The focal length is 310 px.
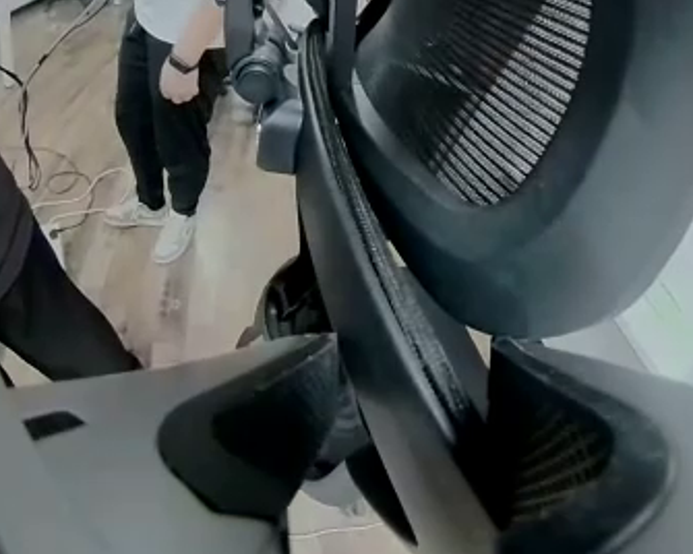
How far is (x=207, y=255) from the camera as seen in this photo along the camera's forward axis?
1.22m

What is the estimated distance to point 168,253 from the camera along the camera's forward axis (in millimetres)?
1132

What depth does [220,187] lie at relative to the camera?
1.41 m

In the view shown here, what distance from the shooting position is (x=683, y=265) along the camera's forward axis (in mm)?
569

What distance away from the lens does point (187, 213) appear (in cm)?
115.9

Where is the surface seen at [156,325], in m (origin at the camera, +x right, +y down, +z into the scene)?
(-0.629, 0.183, 1.035)

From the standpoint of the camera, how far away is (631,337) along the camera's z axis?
67.0 cm

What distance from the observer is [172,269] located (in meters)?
1.15

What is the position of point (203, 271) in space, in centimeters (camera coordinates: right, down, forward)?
(-53.1, -0.3, 118.0)

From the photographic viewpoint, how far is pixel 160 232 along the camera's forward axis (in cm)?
118.0

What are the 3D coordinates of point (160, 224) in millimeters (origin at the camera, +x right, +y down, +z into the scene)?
(-741, -172, 1194)

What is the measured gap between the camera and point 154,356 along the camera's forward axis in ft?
3.24
